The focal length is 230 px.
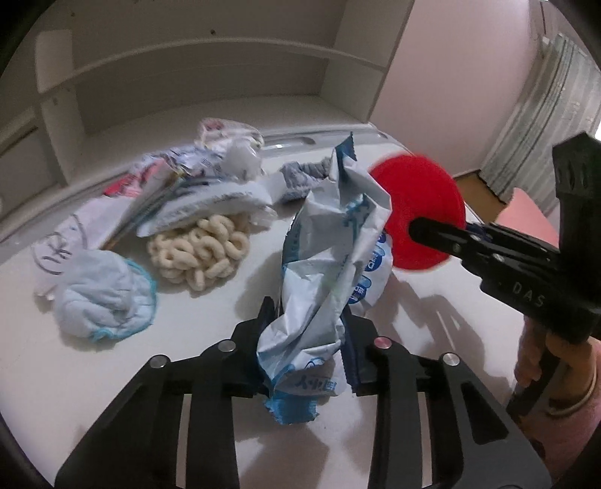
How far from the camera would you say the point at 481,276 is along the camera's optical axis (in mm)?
89

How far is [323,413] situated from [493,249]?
13.4cm

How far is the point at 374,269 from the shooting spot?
12.9 cm

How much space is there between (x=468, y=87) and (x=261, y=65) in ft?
3.585

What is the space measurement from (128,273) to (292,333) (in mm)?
101

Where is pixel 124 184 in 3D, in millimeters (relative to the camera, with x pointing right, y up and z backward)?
(-131, 44, -130)

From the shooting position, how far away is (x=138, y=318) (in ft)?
0.379

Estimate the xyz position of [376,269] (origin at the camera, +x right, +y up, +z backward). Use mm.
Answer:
(44, -15, -130)

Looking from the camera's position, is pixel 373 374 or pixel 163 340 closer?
pixel 373 374

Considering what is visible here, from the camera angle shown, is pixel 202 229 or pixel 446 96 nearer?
pixel 202 229

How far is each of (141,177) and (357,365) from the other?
0.180 metres

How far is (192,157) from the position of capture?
17.2cm

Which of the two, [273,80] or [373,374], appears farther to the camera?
[273,80]

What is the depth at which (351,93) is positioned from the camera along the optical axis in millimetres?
363

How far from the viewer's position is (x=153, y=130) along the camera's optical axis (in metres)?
0.243

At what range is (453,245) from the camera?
0.114 meters

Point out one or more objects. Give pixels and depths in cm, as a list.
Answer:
- crumpled white-and-blue snack bag (330, 240): 10.8 cm
- red lid (420, 203): 13.4 cm
- grey sock (300, 177): 18.7 cm
- light blue cloth (109, 296): 9.5 cm

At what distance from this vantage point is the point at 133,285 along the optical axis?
11.3 cm
